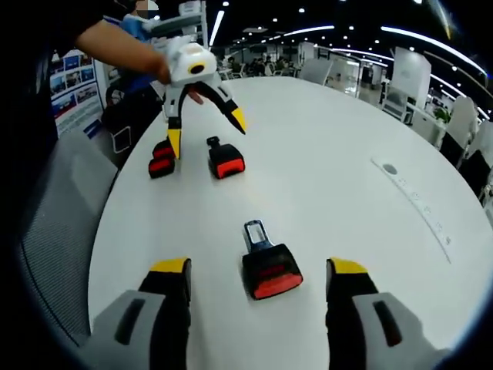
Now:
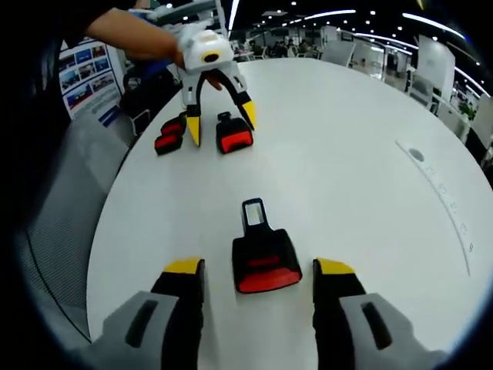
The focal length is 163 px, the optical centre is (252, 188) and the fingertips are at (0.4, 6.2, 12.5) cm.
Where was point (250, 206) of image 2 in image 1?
[252, 226]
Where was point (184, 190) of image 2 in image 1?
[183, 213]
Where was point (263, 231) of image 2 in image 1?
[265, 247]
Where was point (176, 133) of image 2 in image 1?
[168, 157]
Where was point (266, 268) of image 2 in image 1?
[273, 275]
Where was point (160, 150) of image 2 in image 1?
[154, 174]
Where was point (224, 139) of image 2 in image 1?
[219, 167]
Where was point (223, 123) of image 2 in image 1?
[214, 149]
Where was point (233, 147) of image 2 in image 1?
[227, 173]
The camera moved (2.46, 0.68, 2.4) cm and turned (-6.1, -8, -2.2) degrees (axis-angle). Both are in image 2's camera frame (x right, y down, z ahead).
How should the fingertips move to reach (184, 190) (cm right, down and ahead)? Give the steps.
Same point in image 1: (183, 213)
Lens distortion: small
Corrected for the turn = (183, 213) rotated by (6.1, 8, 2.2) degrees = (208, 193)
Shift in x = 208 − 184 = 24 px
Pixels from centre = 208 − 252 = -44 px
Depth = (focal length × move right − pixels from centre × move ahead) / shift = (163 × 2.46 − (-44) × 2.4) / 24 = (400.98 − (-105.6)) / 24 = 506.58 / 24 = 21.1 cm
Right of the camera ≈ -9.5 cm
Down from the camera ≈ 0.2 cm
From the fingertips = (right, down, depth) − fingertips = (-9.5, 0.2, 21.1) − (0.4, 6.2, 12.5) = (-9.9, -6.0, 8.6) cm
Is that point where the fingertips would close? no
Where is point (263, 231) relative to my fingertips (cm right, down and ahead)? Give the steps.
Same point in image 1: (265, 247)
Lens distortion: small
Corrected for the turn = (265, 247) rotated by (6.1, 8, 2.2) degrees = (286, 230)
Shift in x = 286 − 263 = 23 px
Pixels from centre = 286 − 252 = 34 px
Depth = (focal length × move right − pixels from centre × move ahead) / shift = (163 × 2.46 − 34 × 2.4) / 23 = (400.98 − 81.6) / 23 = 319.38 / 23 = 13.9 cm
Right of the camera = (x − centre x) × depth / focal length = (263 − 252) × 13.9 / 163 = 0.9 cm
Down from the camera = (y − centre y) × depth / focal length = (231 − 188) × 13.9 / 163 = 3.7 cm
From the fingertips = (right, down, depth) − fingertips = (0.9, 3.7, 13.9) − (0.4, 6.2, 12.5) = (0.5, -2.5, 1.4) cm
Is that point where the fingertips would close? no
